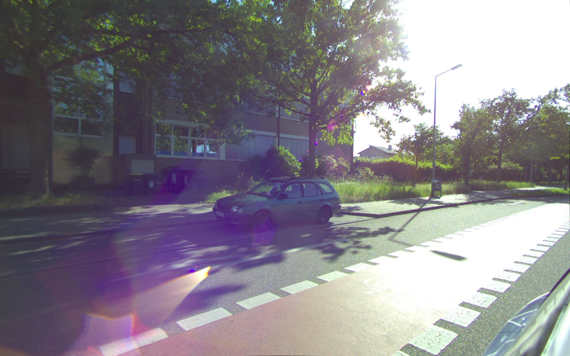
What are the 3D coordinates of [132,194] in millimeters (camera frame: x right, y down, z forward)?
(-7163, 935, 14232)

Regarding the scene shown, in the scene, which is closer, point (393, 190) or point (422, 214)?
point (422, 214)

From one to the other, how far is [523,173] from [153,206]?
66758mm

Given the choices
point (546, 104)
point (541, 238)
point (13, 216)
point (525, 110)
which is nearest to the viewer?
point (541, 238)

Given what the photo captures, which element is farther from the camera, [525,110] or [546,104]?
[525,110]

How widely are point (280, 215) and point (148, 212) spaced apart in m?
4.34

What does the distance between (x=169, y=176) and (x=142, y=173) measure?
2868 mm

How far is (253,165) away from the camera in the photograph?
795 inches

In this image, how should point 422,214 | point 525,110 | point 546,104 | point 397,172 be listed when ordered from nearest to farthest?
point 422,214 → point 397,172 → point 546,104 → point 525,110

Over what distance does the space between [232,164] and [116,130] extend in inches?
364

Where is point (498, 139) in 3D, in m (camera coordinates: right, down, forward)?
(27.13, -4.20, 36.80)

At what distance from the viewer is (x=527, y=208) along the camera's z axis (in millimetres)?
14115

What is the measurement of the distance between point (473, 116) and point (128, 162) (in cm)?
3258

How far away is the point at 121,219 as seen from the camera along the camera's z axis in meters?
8.10

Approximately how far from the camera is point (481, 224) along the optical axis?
9.17 meters

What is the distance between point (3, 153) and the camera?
48.3 ft

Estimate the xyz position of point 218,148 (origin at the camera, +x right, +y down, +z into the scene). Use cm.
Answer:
(-472, -190, 2200)

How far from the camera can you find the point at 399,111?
1639cm

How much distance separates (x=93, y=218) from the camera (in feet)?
26.6

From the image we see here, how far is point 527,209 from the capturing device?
43.6ft

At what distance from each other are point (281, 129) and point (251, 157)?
5903mm

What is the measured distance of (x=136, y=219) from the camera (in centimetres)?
821

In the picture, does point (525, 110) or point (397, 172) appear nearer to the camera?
point (397, 172)
